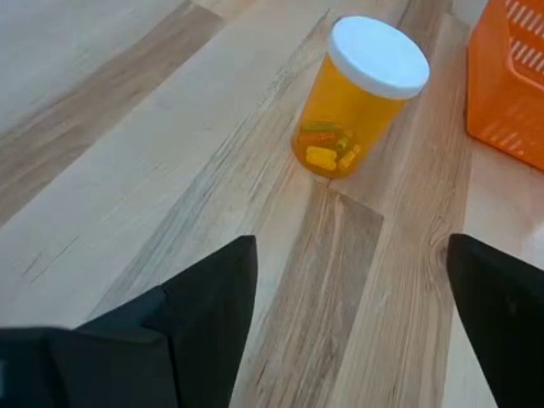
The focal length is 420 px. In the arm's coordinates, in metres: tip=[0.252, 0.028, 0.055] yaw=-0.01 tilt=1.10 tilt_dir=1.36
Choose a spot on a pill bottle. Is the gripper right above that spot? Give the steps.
Pill bottle: pixel (374, 70)
Going straight down, the gripper lands at: (283, 340)
Gap right in the picture ~ 0.010 m
Gap up in the picture ~ 0.082 m
Picture right, in the arm's axes = (cos(yaw), sin(yaw)) = (cos(-0.01), sin(-0.01)) = (1.000, -0.010)
Picture up, in the arm's axes = (-sin(yaw), cos(yaw)) = (0.010, 1.000)
Move = gap right * picture right + gap up * picture up = 0.010 * (1.000, -0.010) + 0.082 * (0.010, 1.000) = (0.011, 0.082) m
Goal = tip + move = (0.252, 0.028) + (0.011, 0.082) = (0.263, 0.110) m
Distance to move = sqrt(0.011**2 + 0.082**2) = 0.083 m
Lined up (within 0.02 m)? 0.083 >= 0.02, so no
